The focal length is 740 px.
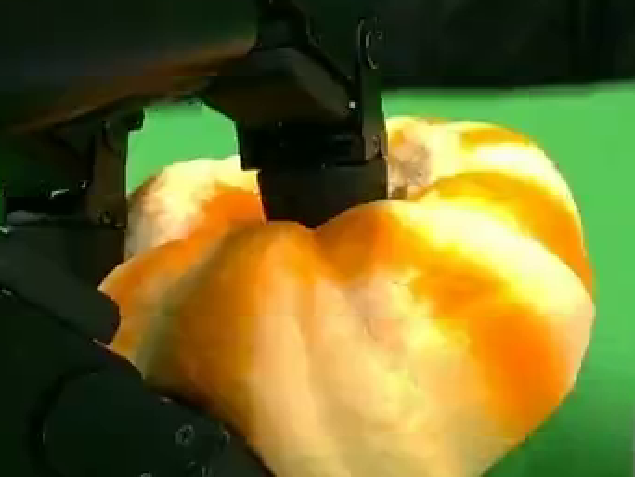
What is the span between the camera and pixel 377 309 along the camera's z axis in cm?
11.6

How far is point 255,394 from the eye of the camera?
108mm

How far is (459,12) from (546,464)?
64.7cm

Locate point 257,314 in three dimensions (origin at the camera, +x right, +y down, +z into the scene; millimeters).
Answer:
(-9, 12, 110)

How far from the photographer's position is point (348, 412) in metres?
0.112

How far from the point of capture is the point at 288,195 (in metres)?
0.137

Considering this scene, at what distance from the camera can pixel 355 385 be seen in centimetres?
11.2

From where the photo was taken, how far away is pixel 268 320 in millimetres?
111

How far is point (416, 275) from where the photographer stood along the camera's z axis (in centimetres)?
11.8

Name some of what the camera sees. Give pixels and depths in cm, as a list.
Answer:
- bread (392,348): 11.5 cm

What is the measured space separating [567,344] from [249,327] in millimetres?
53

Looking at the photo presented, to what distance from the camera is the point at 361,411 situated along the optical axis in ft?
0.367

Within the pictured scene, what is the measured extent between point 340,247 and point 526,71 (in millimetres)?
687

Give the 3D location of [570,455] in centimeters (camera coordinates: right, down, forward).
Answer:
(5.8, 5.0, 17.0)
